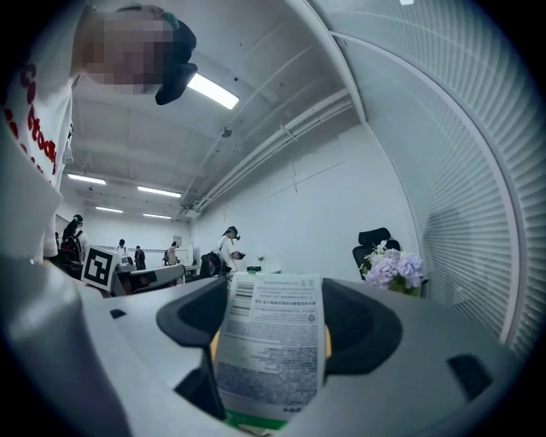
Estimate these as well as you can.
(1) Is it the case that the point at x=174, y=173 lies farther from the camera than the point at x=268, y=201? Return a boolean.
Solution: true
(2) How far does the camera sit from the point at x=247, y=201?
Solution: 9.5 ft
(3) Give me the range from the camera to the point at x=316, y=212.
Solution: 5.8 ft
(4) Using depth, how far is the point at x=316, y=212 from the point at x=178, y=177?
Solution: 13.3 ft
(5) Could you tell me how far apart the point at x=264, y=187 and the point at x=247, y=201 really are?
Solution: 1.9 ft
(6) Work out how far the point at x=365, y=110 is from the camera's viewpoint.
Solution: 3.1 ft
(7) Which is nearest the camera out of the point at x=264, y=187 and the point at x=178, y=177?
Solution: the point at x=264, y=187
